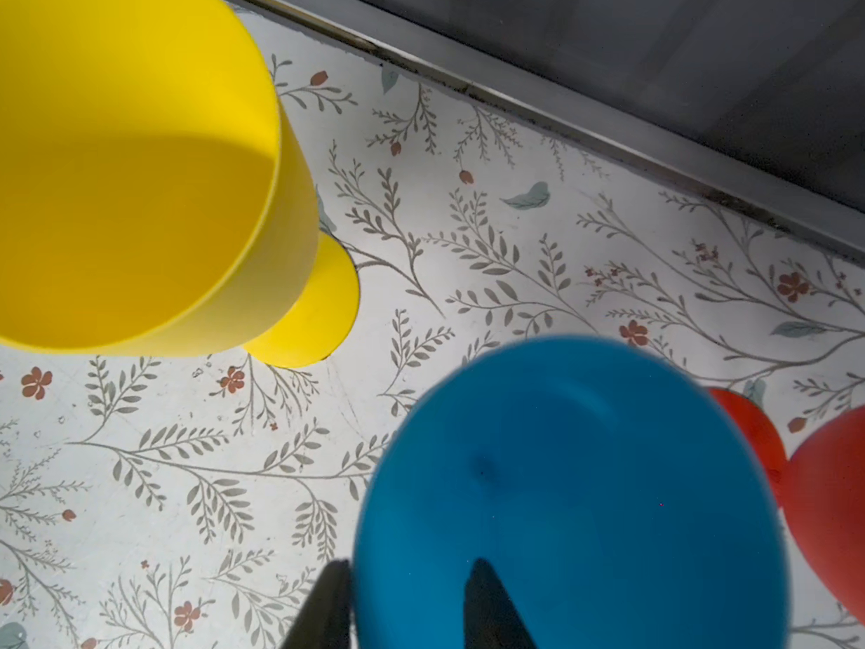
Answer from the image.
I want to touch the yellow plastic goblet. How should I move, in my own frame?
left: 8.4 cm, then up: 7.1 cm, then forward: 8.6 cm
